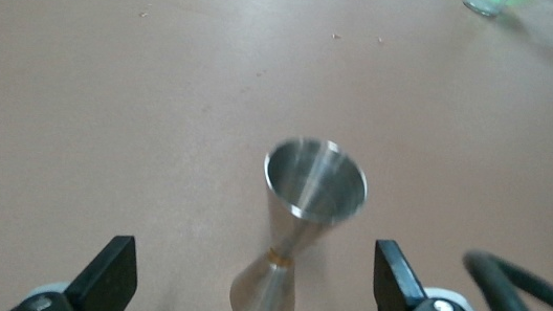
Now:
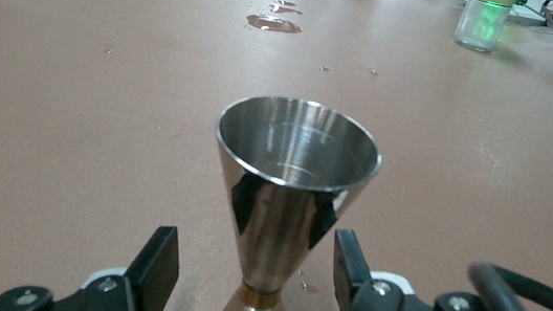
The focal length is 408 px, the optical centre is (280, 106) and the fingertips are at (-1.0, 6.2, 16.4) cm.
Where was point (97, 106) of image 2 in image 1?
[139, 78]
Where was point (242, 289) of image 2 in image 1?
[269, 253]
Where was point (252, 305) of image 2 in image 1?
[275, 263]
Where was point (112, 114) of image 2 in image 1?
[149, 89]
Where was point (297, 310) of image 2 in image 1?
[305, 272]
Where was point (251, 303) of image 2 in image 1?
[274, 262]
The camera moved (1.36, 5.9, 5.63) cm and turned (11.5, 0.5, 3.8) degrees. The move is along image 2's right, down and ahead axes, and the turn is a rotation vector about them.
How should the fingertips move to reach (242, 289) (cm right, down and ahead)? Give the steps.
Match in image 1: (269, 253)
Lens distortion: small
Without the rotation = (269, 253) rotated by (-11.5, -0.5, -3.8) degrees = (278, 355)
Shift in y = 355 - 289 = 66 px
Pixels from centre = 355 - 106 = 249 px
Depth = (focal length * move down - pixels from centre * move ahead) / shift = (408 * 5.9 - 249 * 5.63) / 66 = (2407.2 - 1401.87) / 66 = 1005.33 / 66 = 15.2 cm
Right of the camera = (x - centre x) * depth / focal length = (242 - 280) * 15.2 / 408 = -1.4 cm
Down from the camera = (y - centre y) * depth / focal length = (289 - 106) * 15.2 / 408 = 6.8 cm
From the fingertips = (right, down, depth) - fingertips = (-1.4, 6.8, 15.2) - (-1.0, 6.2, 16.4) = (-0.4, 0.6, -1.2) cm
Would closing now pinch that exact spot? yes
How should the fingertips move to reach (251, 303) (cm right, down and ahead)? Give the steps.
Match in image 1: (274, 262)
Lens distortion: small
Without the rotation = (274, 262) rotated by (-11.5, -0.5, -3.8) degrees = (284, 365)
Shift in y = 365 - 303 = 62 px
Pixels from centre = 365 - 106 = 259 px
Depth = (focal length * move down - pixels from centre * move ahead) / shift = (408 * 5.9 - 259 * 5.63) / 62 = (2407.2 - 1458.17) / 62 = 949.03 / 62 = 15.3 cm
Right of the camera = (x - centre x) * depth / focal length = (251 - 280) * 15.3 / 408 = -1.1 cm
Down from the camera = (y - centre y) * depth / focal length = (303 - 106) * 15.3 / 408 = 7.4 cm
From the fingertips = (right, down, depth) - fingertips = (-1.1, 7.4, 15.3) - (-1.0, 6.2, 16.4) = (-0.1, 1.2, -1.1) cm
Would closing now pinch that exact spot? maybe
